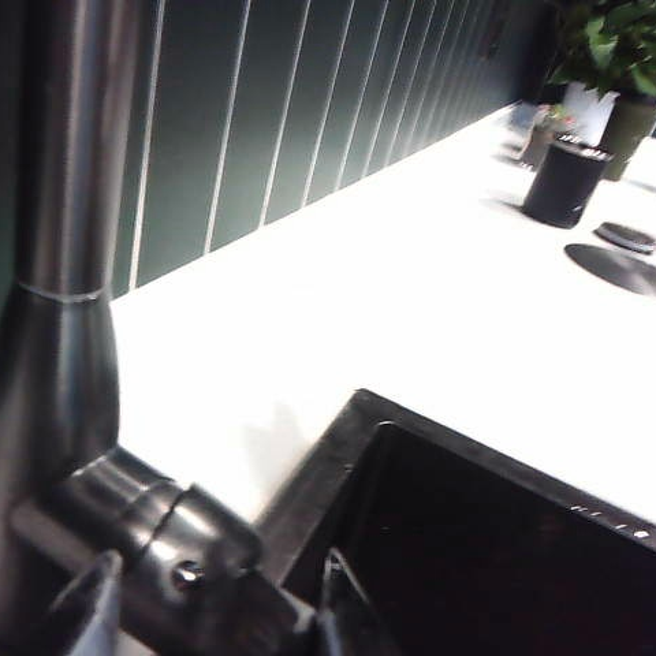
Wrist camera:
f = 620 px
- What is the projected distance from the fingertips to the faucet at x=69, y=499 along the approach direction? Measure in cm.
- 6.5 centimeters
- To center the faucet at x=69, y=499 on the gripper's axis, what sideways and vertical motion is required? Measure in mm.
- 51 millimeters left and 48 millimeters down
